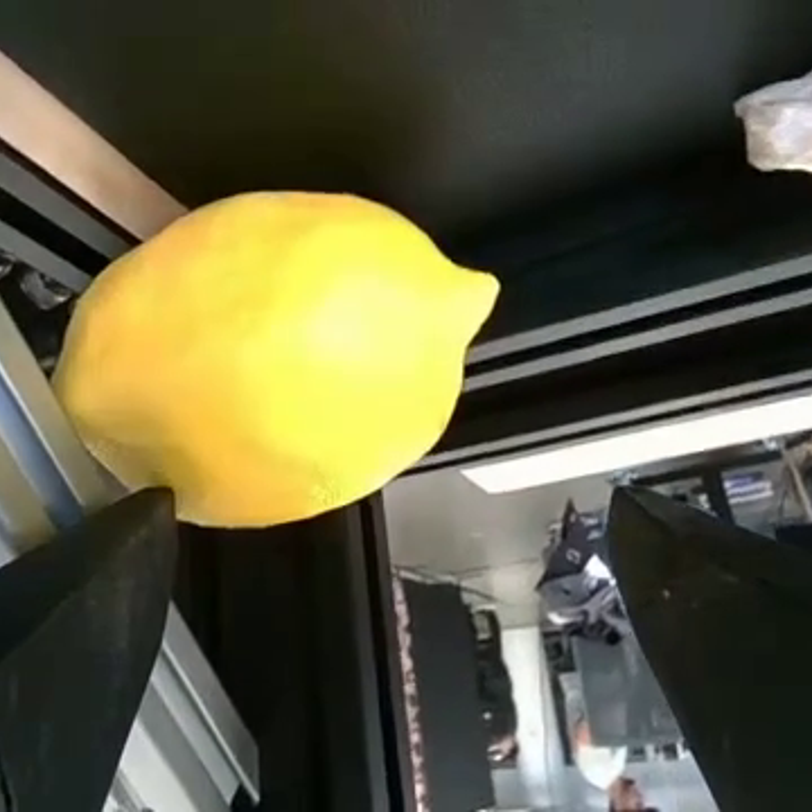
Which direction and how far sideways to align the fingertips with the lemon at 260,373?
21 mm left.
